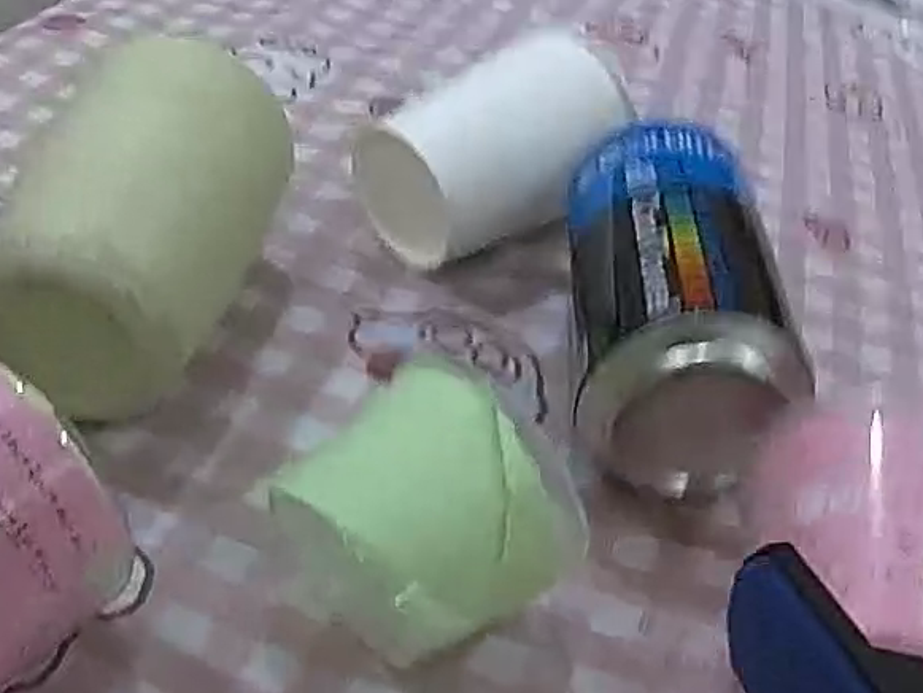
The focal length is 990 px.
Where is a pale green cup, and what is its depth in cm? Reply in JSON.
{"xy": [132, 247], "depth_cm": 24.6}
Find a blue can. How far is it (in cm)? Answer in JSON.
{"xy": [672, 294], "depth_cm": 23.9}
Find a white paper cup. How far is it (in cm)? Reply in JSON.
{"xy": [490, 167], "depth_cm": 32.1}
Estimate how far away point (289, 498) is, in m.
0.21
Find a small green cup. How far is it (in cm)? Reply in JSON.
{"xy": [434, 517], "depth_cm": 19.5}
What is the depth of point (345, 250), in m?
0.35
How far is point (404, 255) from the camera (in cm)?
34.8
